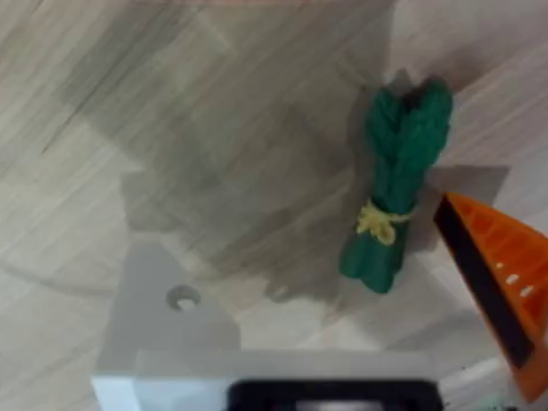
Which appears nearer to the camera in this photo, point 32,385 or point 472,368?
point 32,385

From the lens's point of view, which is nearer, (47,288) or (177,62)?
(177,62)

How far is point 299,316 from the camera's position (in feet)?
0.79

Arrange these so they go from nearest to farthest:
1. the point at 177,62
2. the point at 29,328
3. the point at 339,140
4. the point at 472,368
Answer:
1. the point at 177,62
2. the point at 339,140
3. the point at 29,328
4. the point at 472,368

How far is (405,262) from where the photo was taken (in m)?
0.23

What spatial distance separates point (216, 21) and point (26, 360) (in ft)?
0.69

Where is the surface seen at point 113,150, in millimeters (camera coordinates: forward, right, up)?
(178, -71, 24)

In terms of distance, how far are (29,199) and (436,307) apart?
0.747 ft

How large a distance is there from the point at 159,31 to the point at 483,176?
0.542 ft

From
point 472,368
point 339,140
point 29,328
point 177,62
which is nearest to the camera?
point 177,62

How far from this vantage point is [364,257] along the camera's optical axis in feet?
0.69

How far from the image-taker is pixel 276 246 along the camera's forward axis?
0.21 metres

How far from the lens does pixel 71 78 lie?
16.2 centimetres

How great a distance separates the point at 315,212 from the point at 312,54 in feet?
0.24

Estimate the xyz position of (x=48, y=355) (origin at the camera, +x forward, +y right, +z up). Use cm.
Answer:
(22.8, -13.0, -8.6)

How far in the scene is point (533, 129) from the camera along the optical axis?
8.11 inches

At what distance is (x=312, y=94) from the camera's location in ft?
0.59

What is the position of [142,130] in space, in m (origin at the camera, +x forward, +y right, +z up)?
(0.176, -0.057, 0.032)

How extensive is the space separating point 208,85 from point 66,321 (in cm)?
15.0

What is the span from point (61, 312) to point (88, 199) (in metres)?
0.07

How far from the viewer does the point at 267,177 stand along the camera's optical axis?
0.20m

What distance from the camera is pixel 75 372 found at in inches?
9.35

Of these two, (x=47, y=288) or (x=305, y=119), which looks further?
(x=47, y=288)
